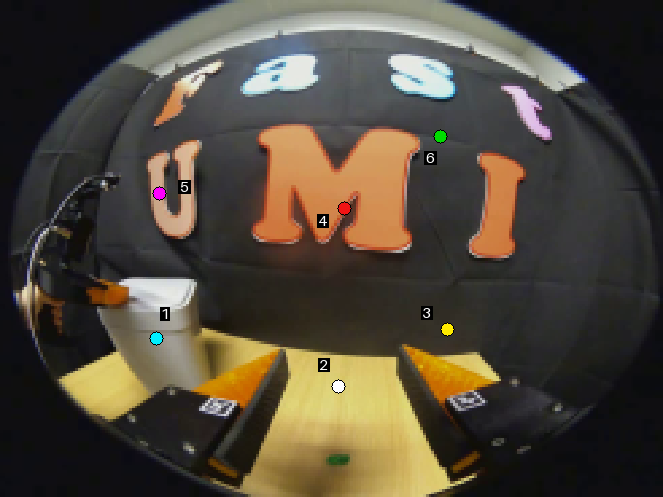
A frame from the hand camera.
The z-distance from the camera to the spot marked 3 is 19 inches.
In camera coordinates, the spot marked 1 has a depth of 10 inches.
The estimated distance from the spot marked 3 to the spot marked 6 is 21 inches.
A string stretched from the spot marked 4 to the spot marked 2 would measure 18 inches.
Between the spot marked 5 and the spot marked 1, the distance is 17 inches.
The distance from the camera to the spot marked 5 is 18 inches.
